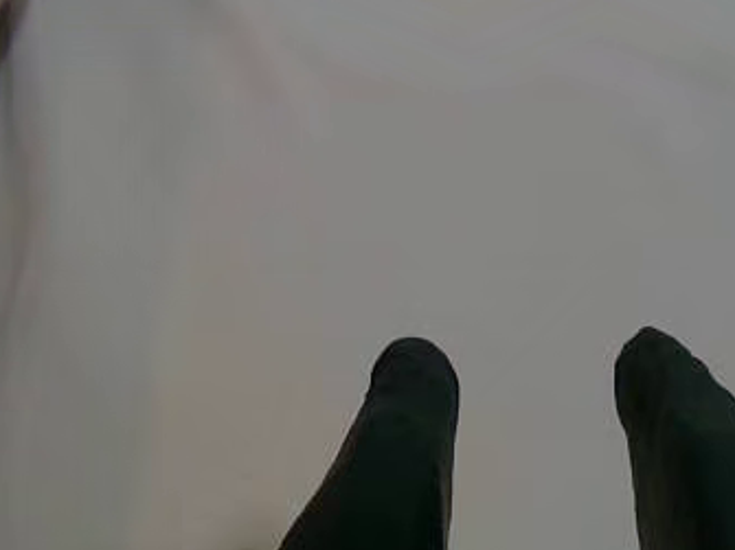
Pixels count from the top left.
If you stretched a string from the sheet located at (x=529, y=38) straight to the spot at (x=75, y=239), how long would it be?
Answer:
Just about 16.5 centimetres.
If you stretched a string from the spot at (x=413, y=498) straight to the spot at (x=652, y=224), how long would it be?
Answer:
Just about 21.6 centimetres.
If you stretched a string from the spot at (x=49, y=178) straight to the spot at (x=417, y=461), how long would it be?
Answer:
Just about 25.6 centimetres.
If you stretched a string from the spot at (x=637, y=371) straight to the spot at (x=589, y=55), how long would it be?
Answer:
Just about 22.5 centimetres.
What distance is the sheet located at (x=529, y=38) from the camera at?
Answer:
I'd say 30.8 centimetres.
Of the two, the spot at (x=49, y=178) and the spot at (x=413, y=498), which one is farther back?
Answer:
That would be the spot at (x=49, y=178).
